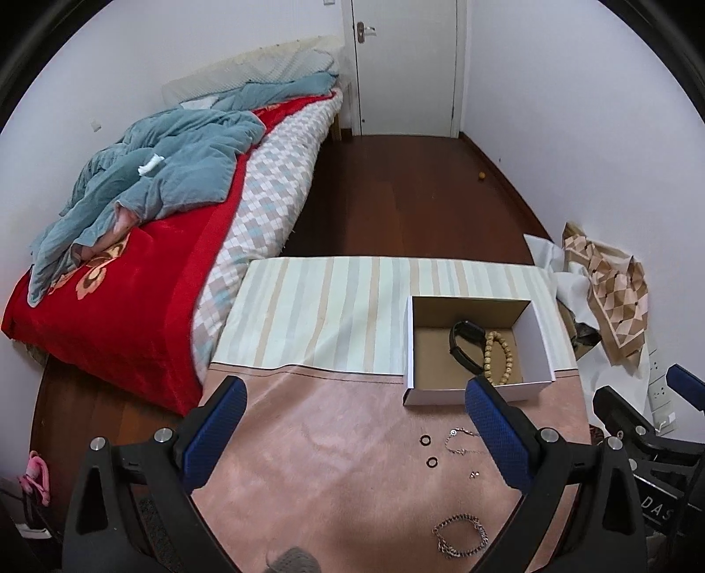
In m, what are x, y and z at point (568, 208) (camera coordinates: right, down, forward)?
(0.929, -0.396, 0.852)

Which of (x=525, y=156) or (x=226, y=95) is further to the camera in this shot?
(x=226, y=95)

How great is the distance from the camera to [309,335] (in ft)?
1.26

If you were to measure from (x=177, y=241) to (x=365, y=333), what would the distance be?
16.45 inches

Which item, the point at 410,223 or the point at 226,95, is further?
the point at 226,95

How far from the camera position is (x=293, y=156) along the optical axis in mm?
750

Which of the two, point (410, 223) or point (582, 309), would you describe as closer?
point (582, 309)

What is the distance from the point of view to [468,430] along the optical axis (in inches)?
11.34

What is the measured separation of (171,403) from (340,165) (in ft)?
5.43

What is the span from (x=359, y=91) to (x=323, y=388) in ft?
7.33

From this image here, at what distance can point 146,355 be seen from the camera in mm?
362

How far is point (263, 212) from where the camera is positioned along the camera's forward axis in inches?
22.12

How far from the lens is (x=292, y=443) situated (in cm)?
29.2

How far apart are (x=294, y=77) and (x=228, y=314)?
6.445 ft

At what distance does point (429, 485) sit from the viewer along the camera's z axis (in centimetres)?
25.2

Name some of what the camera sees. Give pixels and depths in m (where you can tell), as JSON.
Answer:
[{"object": "tiny charm", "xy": [475, 474], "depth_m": 0.252}, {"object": "thin chain", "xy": [461, 443]}]

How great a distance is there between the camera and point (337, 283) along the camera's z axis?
1.449 ft

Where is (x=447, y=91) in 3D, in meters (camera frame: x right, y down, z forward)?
(0.763, -1.701, 1.635)
